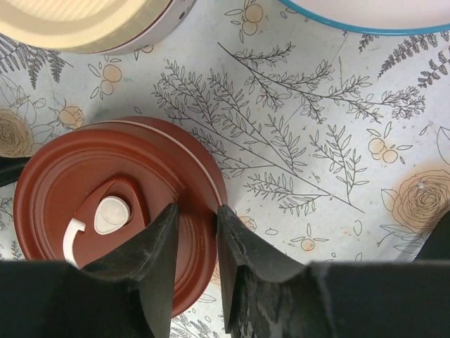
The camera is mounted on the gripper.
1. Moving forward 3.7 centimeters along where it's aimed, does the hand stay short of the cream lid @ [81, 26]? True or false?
True.
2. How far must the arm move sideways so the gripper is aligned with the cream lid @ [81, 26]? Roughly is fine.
Left 5 centimeters.
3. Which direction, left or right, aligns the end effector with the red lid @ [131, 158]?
Left.
